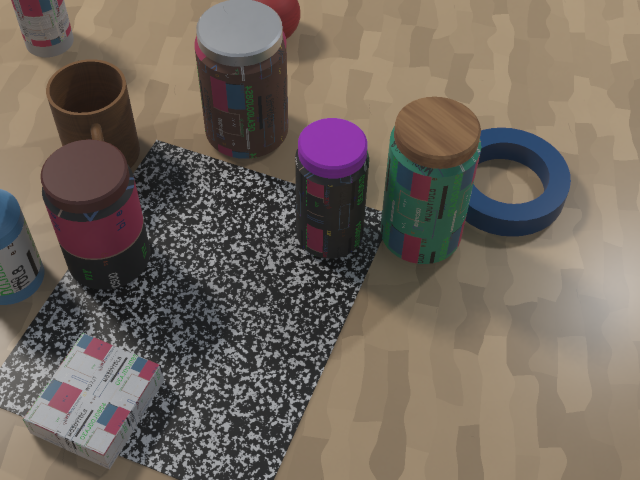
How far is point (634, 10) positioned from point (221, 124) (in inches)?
19.95

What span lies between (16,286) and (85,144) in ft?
0.466

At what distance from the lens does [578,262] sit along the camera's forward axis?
2.795 ft

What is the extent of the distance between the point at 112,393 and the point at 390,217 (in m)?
0.277

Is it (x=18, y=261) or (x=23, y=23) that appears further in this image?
(x=23, y=23)

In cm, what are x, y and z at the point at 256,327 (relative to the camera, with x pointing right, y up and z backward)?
(-5.5, -7.5, -80.6)

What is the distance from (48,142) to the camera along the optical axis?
0.931 meters

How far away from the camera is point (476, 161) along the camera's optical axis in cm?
75.5

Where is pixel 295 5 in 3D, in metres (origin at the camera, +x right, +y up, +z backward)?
(-0.026, 0.248, -0.989)

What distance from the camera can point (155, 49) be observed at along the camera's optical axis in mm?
1013

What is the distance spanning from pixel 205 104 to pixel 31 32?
0.768ft

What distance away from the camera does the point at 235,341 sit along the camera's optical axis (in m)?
0.797

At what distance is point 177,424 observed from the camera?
751mm

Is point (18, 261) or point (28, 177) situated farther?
point (28, 177)

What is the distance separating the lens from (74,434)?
0.716 m

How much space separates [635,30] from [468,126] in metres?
0.399

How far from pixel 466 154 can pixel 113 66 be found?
34.8 centimetres

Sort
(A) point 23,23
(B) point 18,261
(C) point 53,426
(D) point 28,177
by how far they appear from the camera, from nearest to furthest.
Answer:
1. (C) point 53,426
2. (B) point 18,261
3. (D) point 28,177
4. (A) point 23,23

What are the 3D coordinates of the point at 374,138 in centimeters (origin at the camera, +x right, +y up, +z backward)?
(5.5, 10.2, -93.9)

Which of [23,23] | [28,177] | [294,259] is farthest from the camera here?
[23,23]

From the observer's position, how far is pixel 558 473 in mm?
732

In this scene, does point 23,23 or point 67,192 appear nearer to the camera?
point 67,192

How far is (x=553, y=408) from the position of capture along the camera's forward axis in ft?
2.509
